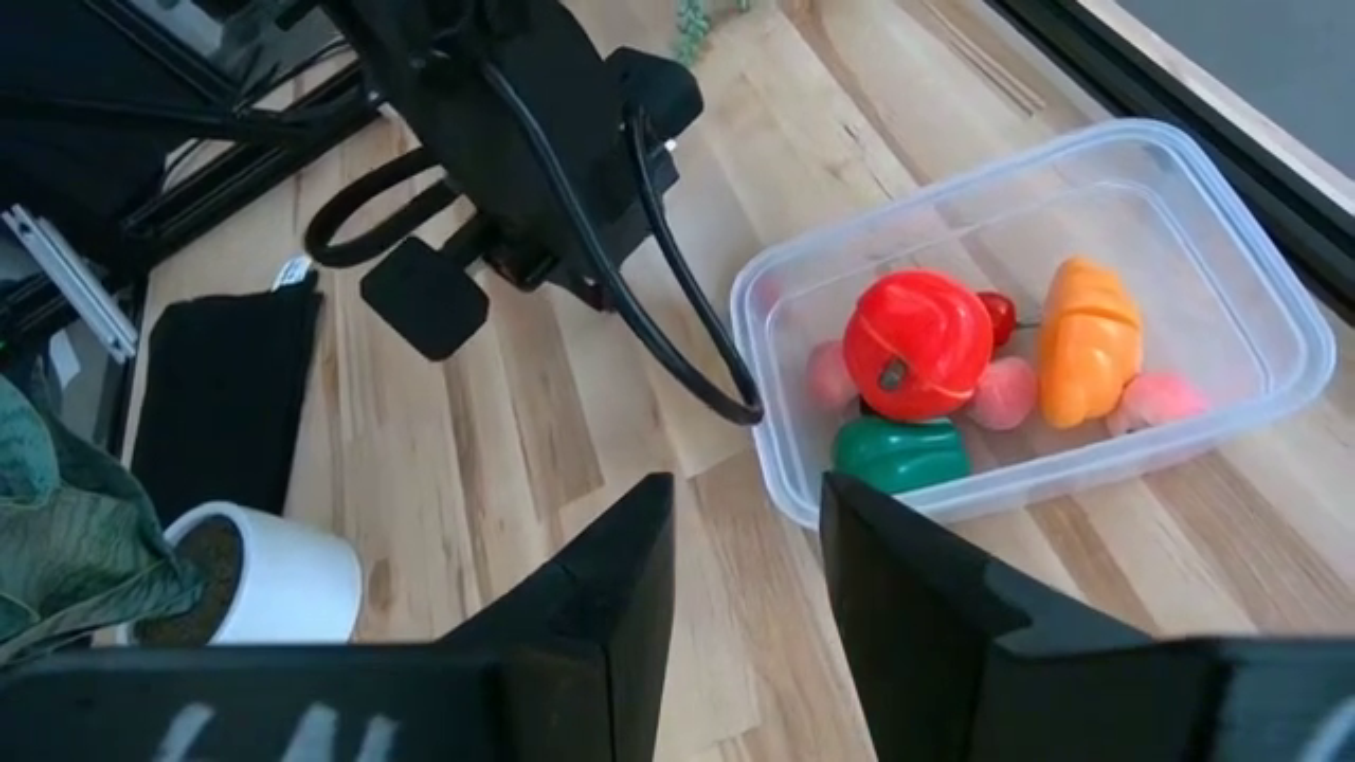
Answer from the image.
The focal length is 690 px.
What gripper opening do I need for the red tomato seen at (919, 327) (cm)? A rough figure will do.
About 5 cm, judging by the image.
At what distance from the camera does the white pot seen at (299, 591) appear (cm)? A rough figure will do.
It's 37 cm away.
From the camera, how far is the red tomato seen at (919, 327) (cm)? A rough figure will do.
Estimated at 26 cm.
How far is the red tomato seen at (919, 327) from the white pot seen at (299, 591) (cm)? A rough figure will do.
They're about 34 cm apart.
